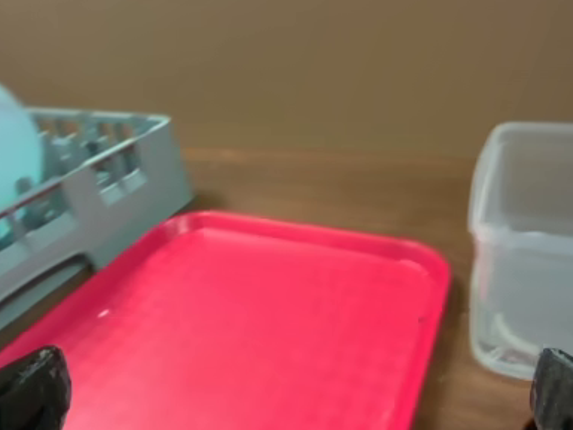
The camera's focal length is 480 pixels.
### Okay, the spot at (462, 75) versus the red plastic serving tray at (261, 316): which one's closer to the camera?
the red plastic serving tray at (261, 316)

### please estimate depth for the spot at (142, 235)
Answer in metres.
0.530 m

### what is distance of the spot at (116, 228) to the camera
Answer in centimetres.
49.9 cm

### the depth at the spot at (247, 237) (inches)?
19.5 in

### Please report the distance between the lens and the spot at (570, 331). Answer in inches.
12.8 in

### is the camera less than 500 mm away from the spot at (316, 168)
no

